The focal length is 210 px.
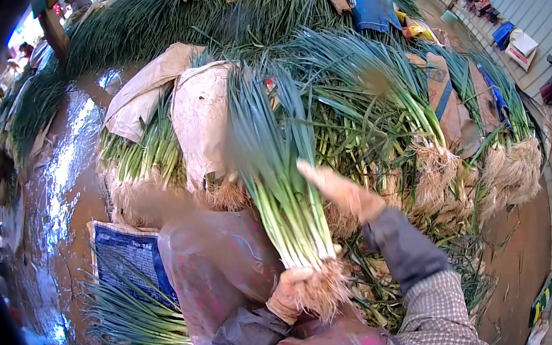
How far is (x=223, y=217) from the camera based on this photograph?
1.297ft

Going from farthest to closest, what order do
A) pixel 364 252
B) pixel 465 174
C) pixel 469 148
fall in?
1. pixel 364 252
2. pixel 465 174
3. pixel 469 148

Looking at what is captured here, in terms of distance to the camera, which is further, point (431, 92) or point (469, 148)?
point (431, 92)

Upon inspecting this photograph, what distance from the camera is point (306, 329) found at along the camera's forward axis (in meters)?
0.329

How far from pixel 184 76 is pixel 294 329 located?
899 mm

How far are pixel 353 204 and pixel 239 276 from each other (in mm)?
251

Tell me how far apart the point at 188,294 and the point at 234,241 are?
138 mm

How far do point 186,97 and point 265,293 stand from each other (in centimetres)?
65.3

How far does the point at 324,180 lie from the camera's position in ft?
1.237

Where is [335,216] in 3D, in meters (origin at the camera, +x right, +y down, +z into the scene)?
(0.155, 0.115, 0.522)

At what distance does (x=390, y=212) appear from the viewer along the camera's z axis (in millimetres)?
319

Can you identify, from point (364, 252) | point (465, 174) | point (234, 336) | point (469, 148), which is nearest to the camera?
point (234, 336)

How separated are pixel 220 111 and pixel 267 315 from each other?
565 millimetres

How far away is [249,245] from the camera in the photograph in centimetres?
38.0

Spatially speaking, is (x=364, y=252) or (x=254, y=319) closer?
(x=254, y=319)

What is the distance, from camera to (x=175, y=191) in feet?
2.051

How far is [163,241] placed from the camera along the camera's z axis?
0.338m

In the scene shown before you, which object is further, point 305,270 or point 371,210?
point 371,210

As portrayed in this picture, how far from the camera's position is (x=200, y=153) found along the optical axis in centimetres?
53.5

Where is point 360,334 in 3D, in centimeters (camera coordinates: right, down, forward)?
(11.4, 23.3, 21.2)

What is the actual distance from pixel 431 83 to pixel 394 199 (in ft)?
1.630

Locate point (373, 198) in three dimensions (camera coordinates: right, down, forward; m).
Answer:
(0.175, 0.047, 0.344)

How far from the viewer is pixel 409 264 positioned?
26.6 centimetres
